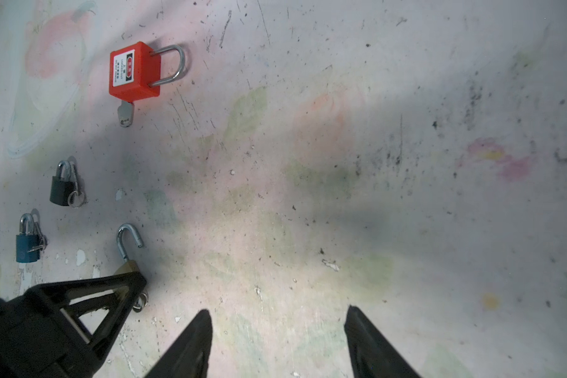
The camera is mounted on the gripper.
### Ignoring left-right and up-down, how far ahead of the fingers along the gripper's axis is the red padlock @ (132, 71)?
About 15.8 cm along the axis.

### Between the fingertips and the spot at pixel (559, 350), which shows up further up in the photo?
In the photo, the fingertips appear further up.

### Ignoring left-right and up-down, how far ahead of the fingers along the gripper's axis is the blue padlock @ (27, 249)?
About 16.7 cm along the axis.

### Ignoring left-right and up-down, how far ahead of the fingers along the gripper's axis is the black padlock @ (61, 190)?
About 17.2 cm along the axis.

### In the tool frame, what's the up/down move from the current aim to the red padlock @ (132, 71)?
The red padlock @ (132, 71) is 9.6 cm up.

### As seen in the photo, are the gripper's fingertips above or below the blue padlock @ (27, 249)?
In the photo, the gripper's fingertips are below the blue padlock @ (27, 249).

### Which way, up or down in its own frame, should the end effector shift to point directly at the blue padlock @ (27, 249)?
It's down in the gripper's frame.

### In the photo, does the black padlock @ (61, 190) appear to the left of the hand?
Yep.

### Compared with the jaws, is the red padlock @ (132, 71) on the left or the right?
I'm going with left.

